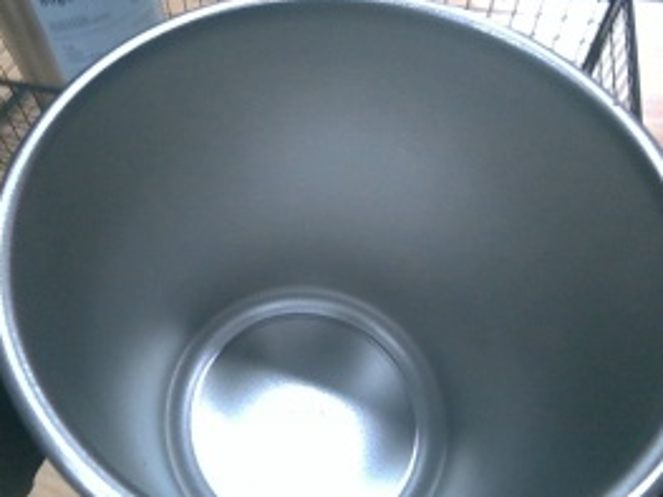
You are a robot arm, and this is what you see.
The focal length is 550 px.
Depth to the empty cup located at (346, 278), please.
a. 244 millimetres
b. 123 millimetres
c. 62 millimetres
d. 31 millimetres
b.
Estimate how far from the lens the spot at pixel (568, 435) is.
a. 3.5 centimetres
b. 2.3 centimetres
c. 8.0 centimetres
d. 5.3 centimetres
c.
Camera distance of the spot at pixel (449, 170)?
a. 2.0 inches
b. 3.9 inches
b.
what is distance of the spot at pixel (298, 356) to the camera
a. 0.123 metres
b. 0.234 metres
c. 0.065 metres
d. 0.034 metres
a.
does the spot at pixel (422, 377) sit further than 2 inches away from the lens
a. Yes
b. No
a.
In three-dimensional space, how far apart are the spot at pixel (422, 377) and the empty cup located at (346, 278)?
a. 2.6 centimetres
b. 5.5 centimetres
a.
